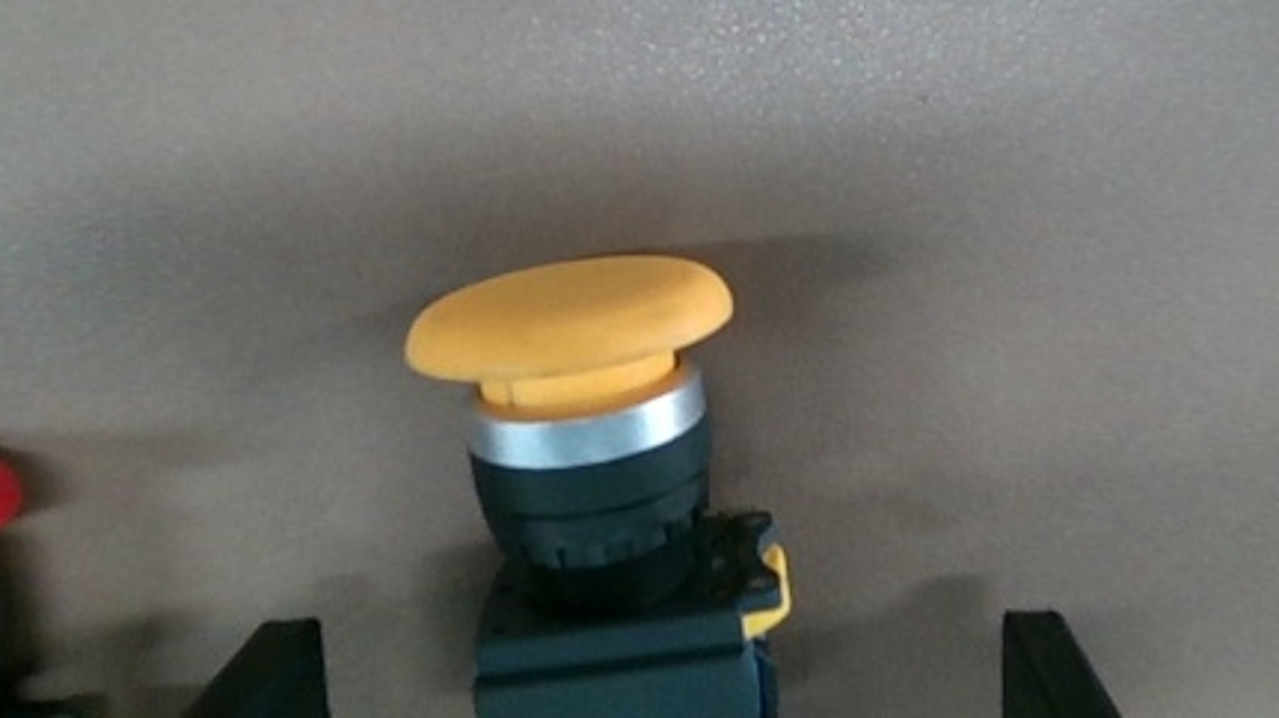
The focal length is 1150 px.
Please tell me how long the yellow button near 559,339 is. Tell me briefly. around 39mm
